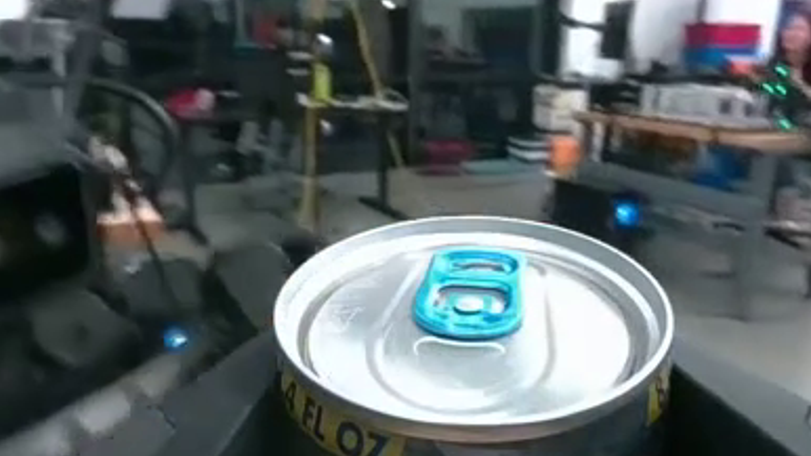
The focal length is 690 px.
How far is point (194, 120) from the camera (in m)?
4.20
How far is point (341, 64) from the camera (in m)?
4.73
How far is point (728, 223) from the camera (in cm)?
338.6
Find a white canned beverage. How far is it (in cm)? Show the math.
Position in the image: (473, 328)
Edges: (293, 420), (658, 420)
Apparent size = 658 - 293 = 365 px
Real size ≈ 4.4 cm
Distance from the camera = focal length · real size / apparent size = 690 · 4.4 / 365 = 8.3 cm
